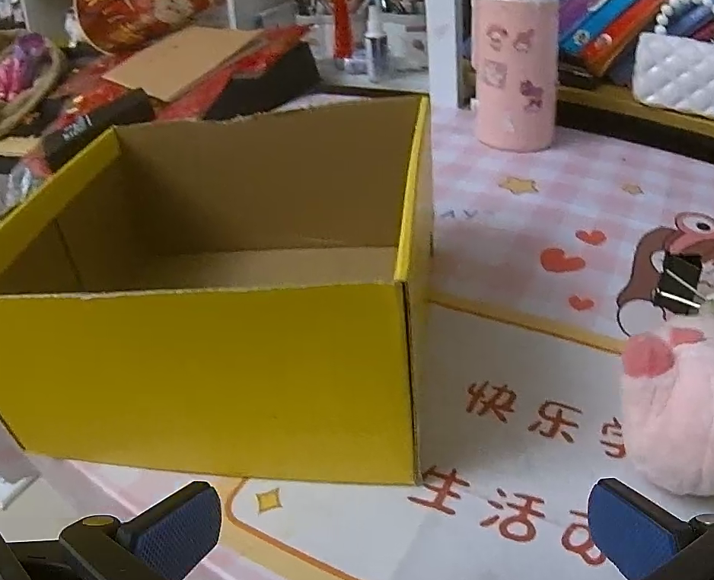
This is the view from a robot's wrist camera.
Which is at a greater distance from the camera, the spot at pixel (103, 489) or the spot at pixel (633, 365)?
=> the spot at pixel (103, 489)
Say how far the spot at pixel (633, 365) is from the empty yellow box at (223, 377).
=> 17.6 centimeters
Order the spot at pixel (390, 372) and the spot at pixel (2, 375) by distance to the camera: which is closest?
=> the spot at pixel (390, 372)
the depth at the empty yellow box at (223, 377)?
=> 23.2 centimeters
